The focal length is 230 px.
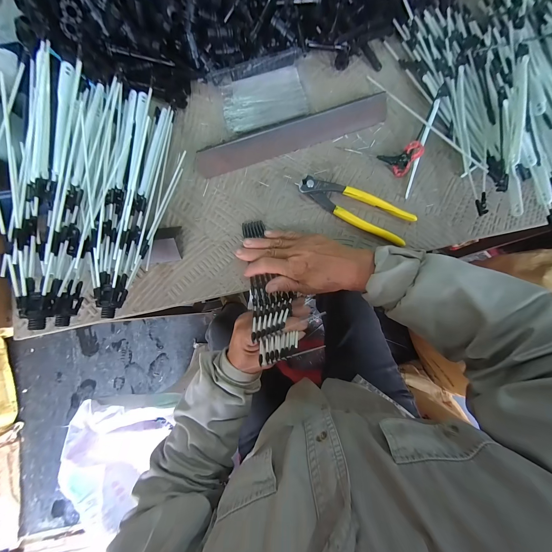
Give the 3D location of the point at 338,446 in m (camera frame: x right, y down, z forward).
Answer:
(0.058, 0.159, 0.215)

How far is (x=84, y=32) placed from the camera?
34.5cm

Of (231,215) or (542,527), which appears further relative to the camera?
(231,215)

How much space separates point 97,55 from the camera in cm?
34.7

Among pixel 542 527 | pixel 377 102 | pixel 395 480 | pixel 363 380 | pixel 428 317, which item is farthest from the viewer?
pixel 363 380

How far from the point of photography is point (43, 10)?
1.125 feet

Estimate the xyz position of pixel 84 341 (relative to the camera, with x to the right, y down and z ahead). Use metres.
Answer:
(-0.943, 0.324, 1.144)

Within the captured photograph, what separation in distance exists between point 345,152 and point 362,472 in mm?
382

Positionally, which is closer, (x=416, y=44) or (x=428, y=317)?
(x=428, y=317)

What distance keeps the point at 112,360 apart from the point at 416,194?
4.465 feet

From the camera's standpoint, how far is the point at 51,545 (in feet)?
3.542

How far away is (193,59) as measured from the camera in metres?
0.350

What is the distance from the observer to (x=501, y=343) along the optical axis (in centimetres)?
22.2

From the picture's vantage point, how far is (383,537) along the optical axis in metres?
0.145

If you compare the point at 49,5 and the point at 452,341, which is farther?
the point at 49,5

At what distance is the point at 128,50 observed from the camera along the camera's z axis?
0.347 meters

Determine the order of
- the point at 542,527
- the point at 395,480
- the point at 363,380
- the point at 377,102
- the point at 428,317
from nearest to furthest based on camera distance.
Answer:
the point at 542,527 < the point at 395,480 < the point at 428,317 < the point at 377,102 < the point at 363,380

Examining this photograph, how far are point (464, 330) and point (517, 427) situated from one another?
0.086 m

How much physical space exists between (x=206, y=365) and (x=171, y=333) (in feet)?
3.010

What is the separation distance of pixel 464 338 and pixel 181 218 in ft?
1.254

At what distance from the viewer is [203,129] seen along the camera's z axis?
365mm

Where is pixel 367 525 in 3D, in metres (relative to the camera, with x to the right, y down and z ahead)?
(0.060, 0.164, 0.153)

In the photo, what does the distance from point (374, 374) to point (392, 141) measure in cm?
42.2
